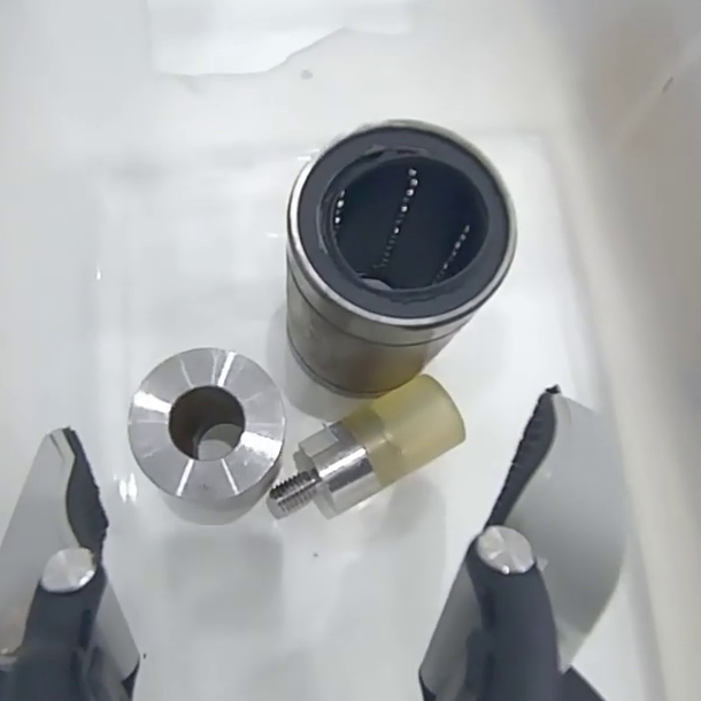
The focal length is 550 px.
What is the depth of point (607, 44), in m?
0.163
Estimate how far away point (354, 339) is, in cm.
13.4
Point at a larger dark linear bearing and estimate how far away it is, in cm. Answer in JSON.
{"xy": [399, 216], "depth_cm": 14.9}
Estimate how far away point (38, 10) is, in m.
0.137
